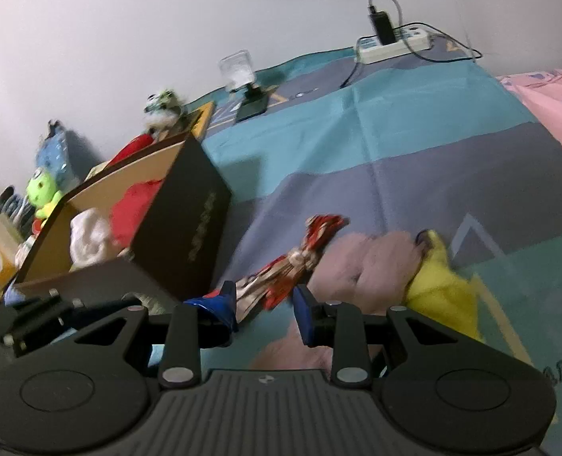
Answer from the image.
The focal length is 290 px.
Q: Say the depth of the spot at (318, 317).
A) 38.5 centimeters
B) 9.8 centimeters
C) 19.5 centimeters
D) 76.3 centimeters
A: B
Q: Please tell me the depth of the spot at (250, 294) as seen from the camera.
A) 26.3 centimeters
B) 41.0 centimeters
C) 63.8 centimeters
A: A
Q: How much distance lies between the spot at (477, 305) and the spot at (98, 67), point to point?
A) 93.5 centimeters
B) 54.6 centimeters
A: A
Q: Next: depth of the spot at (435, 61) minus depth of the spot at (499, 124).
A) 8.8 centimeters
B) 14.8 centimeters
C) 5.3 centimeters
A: B
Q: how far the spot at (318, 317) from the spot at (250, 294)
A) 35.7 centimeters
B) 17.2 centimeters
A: B
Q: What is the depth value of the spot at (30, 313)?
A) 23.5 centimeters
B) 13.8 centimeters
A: B
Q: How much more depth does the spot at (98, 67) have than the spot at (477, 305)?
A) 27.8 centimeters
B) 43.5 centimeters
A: B
